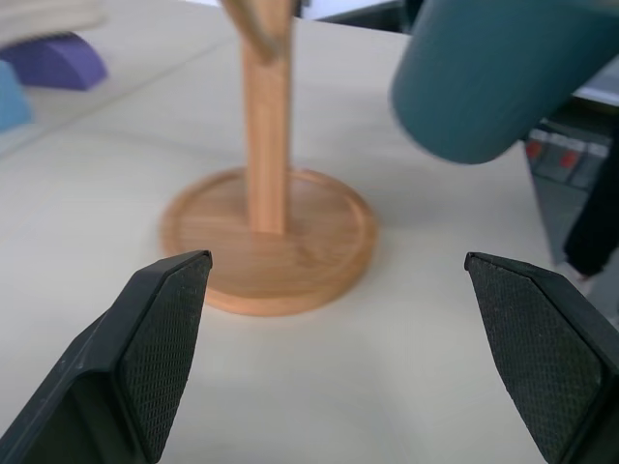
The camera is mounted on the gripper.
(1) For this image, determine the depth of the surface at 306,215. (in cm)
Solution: About 24.6 cm.
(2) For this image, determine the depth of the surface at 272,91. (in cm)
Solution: About 16.8 cm.
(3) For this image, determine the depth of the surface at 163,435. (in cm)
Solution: About 7.0 cm.
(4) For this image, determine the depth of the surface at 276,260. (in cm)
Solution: About 21.3 cm.
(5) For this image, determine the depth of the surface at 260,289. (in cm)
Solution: About 19.7 cm.
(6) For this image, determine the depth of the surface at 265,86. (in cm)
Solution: About 16.7 cm.
